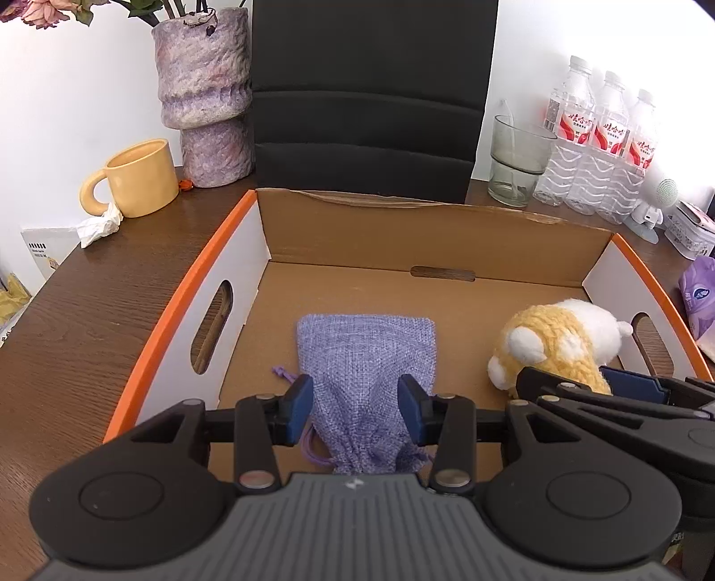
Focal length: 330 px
the purple pouch located at (367,353) vs the point at (625,201) closest = The purple pouch located at (367,353)
camera distance difference the point at (400,186) vs the point at (449,225) = 113 mm
the cardboard box located at (447,237) camera range = 265 mm
direct distance the point at (97,306)–the cardboard box located at (447,237) = 329 mm
the point at (625,201) to the purple pouch located at (367,353) dist = 486 mm
further back: the point at (154,148) or the point at (499,242) = The point at (154,148)
